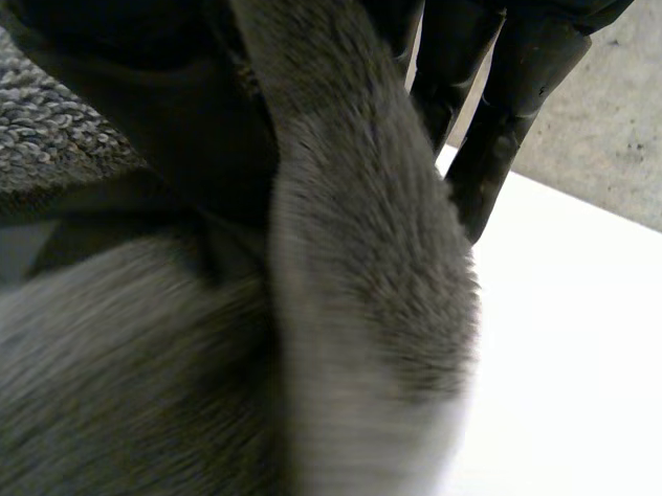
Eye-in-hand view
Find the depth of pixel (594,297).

29.7 cm

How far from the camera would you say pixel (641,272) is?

35.2 cm

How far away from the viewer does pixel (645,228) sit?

46.0 cm

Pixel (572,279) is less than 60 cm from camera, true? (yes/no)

yes

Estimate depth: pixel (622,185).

47.7 cm

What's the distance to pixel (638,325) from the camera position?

28.1 cm

